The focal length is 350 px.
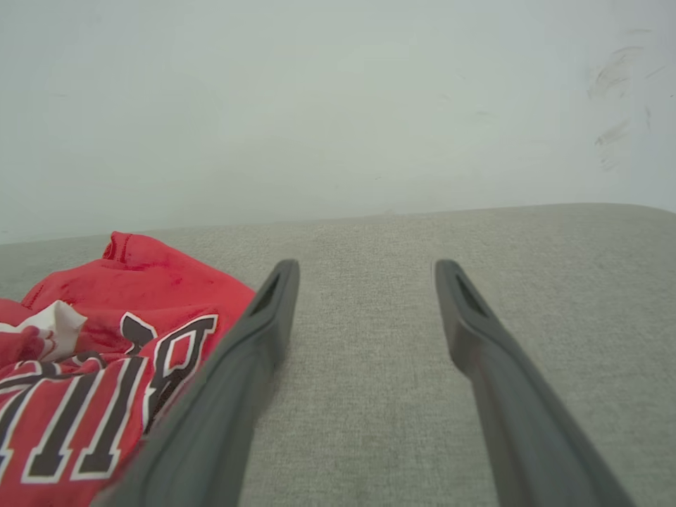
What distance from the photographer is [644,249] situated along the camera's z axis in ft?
0.913

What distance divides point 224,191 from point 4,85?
378 mm

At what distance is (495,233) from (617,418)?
0.195 m

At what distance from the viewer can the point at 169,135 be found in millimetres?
569

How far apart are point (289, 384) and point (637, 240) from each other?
331 millimetres

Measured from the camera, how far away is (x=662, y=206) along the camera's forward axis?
0.540 meters

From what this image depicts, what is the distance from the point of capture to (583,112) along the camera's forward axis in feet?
1.585

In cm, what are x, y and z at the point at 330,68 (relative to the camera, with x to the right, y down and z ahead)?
(-1.1, -26.8, 49.2)

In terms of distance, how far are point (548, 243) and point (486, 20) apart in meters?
0.339

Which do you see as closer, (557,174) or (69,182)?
(557,174)

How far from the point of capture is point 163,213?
25.54 inches

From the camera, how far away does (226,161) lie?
58.2cm

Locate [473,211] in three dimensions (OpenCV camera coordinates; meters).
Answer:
(0.156, -0.049, 0.384)

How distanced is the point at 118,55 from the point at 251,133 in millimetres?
217

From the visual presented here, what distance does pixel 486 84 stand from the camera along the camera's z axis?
0.481 metres

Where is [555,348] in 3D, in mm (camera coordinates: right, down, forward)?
(135, 59, 202)

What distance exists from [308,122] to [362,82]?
101 mm

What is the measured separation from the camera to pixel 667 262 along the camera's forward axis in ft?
0.853

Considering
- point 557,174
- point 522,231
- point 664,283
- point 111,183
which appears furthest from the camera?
point 111,183

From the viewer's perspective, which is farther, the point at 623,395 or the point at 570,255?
the point at 570,255

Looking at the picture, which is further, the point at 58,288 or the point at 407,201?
the point at 407,201

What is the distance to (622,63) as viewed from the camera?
17.47 inches

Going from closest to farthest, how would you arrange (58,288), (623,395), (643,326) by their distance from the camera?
(623,395) → (643,326) → (58,288)
